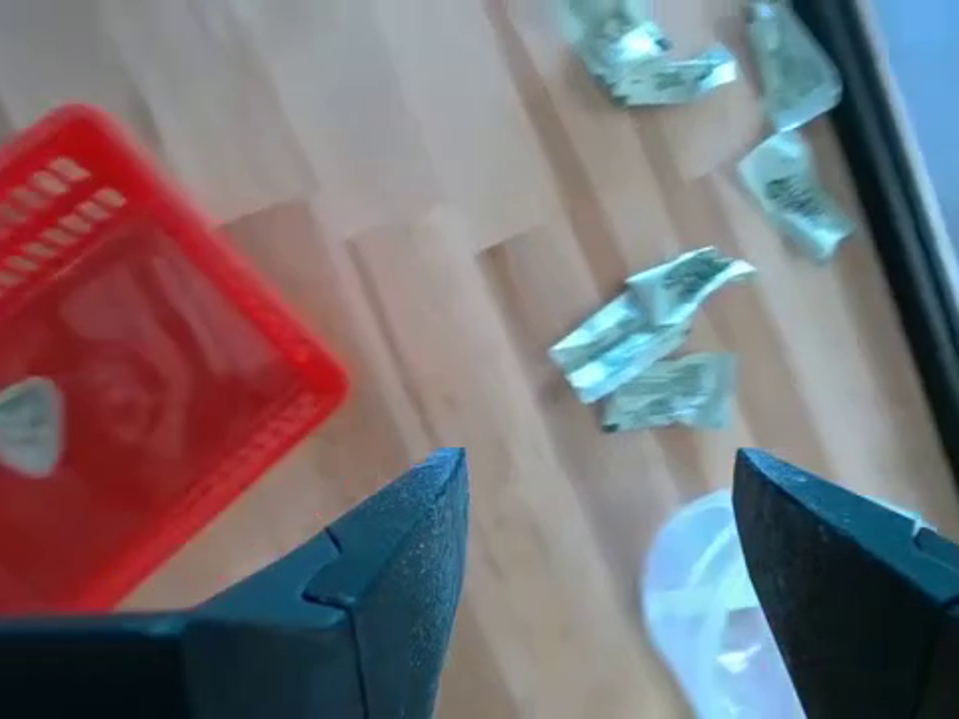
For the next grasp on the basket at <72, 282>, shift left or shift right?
Left.

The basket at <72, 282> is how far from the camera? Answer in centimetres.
22.9 centimeters.

